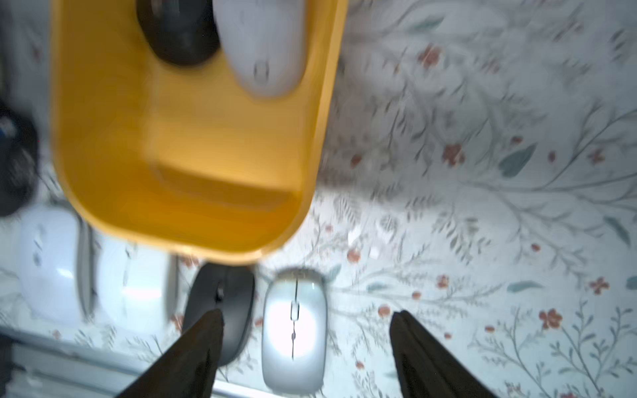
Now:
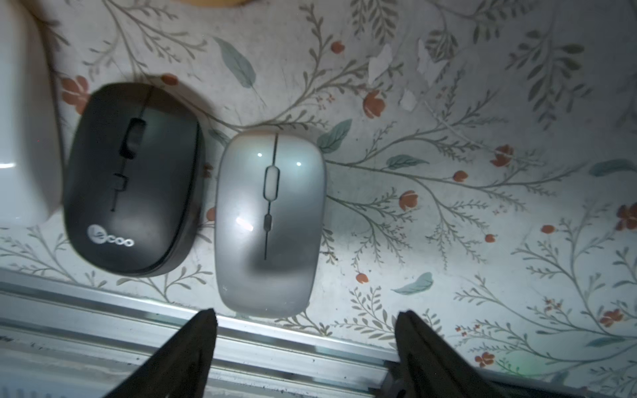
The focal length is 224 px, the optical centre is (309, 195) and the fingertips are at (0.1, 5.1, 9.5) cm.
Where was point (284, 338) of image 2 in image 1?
out of view
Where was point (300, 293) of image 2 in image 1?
[315, 378]
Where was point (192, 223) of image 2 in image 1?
[249, 329]
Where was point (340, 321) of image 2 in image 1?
[347, 397]
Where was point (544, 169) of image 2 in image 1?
[474, 288]
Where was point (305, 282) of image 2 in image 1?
[318, 371]
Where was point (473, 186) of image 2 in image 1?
[427, 300]
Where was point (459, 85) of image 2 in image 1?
[404, 242]
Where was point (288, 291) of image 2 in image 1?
[307, 377]
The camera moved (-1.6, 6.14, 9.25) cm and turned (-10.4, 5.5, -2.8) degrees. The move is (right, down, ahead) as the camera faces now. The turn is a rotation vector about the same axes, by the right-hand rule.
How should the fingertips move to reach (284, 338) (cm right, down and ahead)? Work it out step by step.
Match in image 1: out of view, so can't triangulate
Depth: about 17.0 cm
Right of the camera: about -1.8 cm
Down from the camera: about 10.2 cm
From the fingertips = (right, down, depth) - fingertips = (-1.8, 10.2, 17.0) - (0.1, 5.1, 9.5) = (-1.9, 5.1, 7.5) cm
Between the fingers? no
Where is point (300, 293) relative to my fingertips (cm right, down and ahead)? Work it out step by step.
Match in image 1: (315, 378)
Lens distortion: small, but non-square pixels can throw off triangulation
Depth: about 13.4 cm
Right of the camera: about -0.5 cm
Down from the camera: about 5.5 cm
From the fingertips = (right, down, depth) - fingertips = (-0.5, 5.5, 13.4) - (0.1, 5.1, 9.5) = (-0.6, 0.4, 3.9) cm
Between the fingers? no
